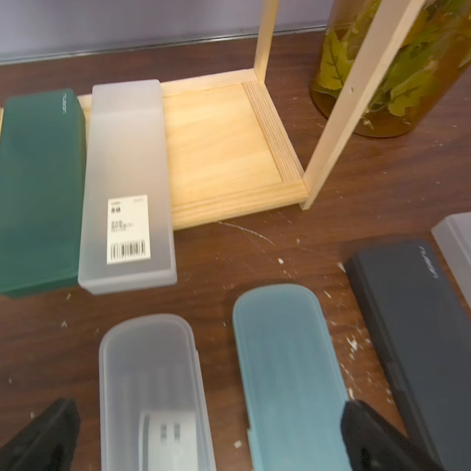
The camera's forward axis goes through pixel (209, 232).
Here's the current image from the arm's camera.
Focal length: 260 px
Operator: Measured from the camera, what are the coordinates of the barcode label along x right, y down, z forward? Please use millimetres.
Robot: [-64, -15, 208]
